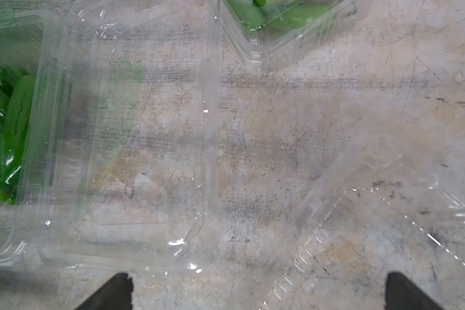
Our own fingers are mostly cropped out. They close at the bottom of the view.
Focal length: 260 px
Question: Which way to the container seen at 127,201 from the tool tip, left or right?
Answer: left

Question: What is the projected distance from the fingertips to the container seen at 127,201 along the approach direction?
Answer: 11.1cm

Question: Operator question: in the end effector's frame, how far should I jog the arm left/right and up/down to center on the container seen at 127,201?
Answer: left by 10.9cm / down by 4.9cm

